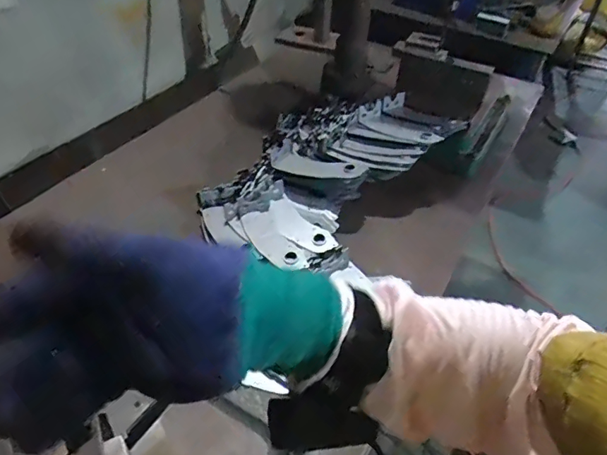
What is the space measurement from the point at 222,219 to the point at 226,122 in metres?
0.34

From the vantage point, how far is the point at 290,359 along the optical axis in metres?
0.28

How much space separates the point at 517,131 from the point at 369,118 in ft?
1.63

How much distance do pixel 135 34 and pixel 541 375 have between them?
5.128 ft

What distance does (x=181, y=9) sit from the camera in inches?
63.86

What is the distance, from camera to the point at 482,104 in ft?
3.92

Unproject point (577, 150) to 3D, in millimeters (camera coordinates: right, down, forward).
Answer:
(1349, -377, 2412)

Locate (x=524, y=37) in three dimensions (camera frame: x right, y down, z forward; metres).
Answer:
(0.715, -0.615, 1.590)

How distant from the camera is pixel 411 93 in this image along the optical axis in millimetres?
1298

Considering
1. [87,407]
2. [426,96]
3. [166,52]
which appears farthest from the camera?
[166,52]

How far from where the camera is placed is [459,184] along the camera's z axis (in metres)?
1.10

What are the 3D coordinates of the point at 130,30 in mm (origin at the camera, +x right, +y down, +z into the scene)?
(-534, -608, 1517)

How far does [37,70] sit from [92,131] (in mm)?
234

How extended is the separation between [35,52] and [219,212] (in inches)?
31.50

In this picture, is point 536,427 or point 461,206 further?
point 461,206

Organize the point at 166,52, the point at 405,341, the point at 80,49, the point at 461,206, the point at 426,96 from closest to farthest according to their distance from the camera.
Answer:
the point at 405,341
the point at 461,206
the point at 426,96
the point at 80,49
the point at 166,52

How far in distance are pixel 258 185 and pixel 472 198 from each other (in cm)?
50.6

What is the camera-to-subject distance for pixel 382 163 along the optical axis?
3.165 feet

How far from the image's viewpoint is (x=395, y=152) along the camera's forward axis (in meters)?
0.99

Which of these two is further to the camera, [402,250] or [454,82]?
[454,82]

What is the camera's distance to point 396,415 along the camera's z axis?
0.30 meters

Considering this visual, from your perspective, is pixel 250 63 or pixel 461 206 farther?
pixel 250 63

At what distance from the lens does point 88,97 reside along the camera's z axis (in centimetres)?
147.0
